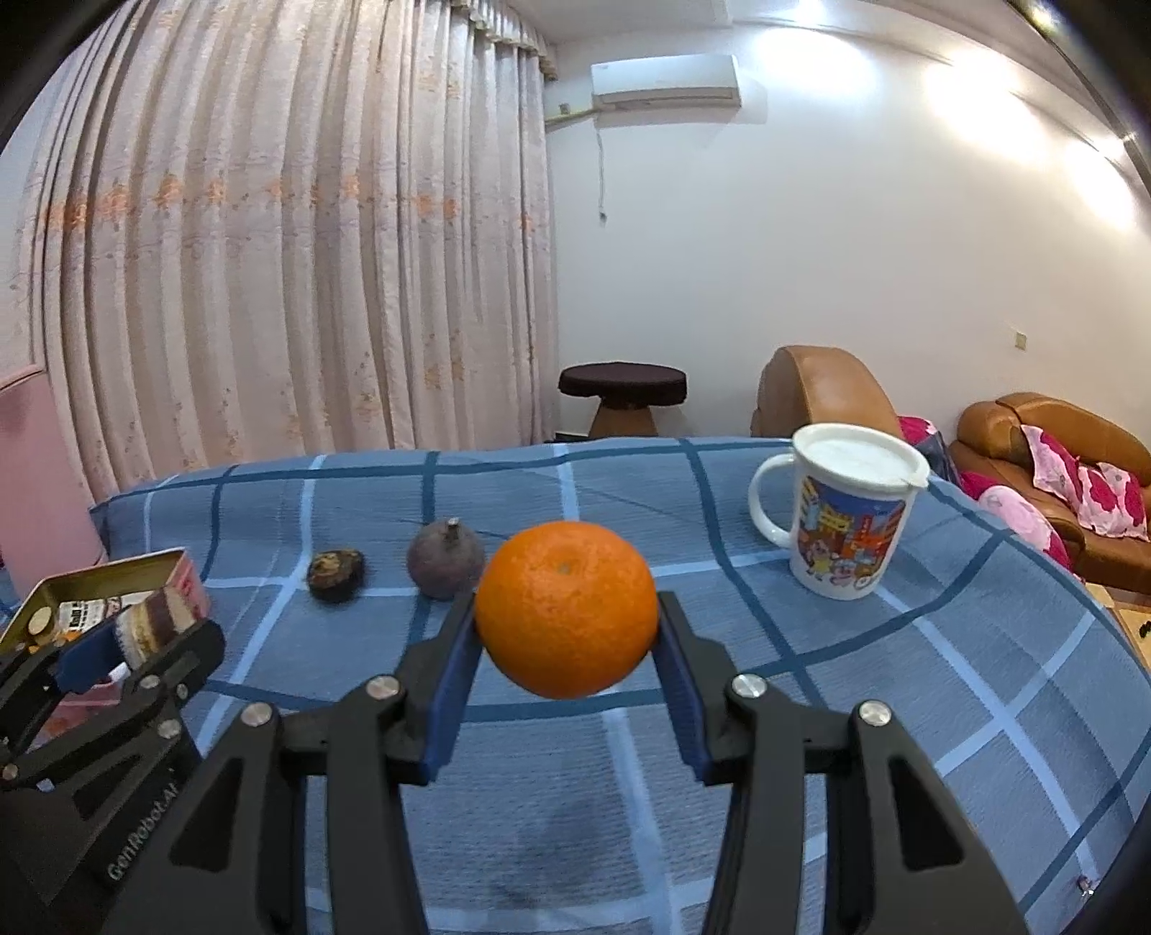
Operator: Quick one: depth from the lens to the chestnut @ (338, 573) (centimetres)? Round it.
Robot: 26 centimetres.
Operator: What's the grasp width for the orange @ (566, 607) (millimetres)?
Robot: 43 millimetres.
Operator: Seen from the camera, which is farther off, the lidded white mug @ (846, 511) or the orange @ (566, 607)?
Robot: The lidded white mug.
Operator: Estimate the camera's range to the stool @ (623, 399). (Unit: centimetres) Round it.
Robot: 197 centimetres.
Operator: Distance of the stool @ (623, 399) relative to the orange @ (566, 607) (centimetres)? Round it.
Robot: 195 centimetres.
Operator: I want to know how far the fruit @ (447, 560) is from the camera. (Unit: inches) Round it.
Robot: 10 inches.
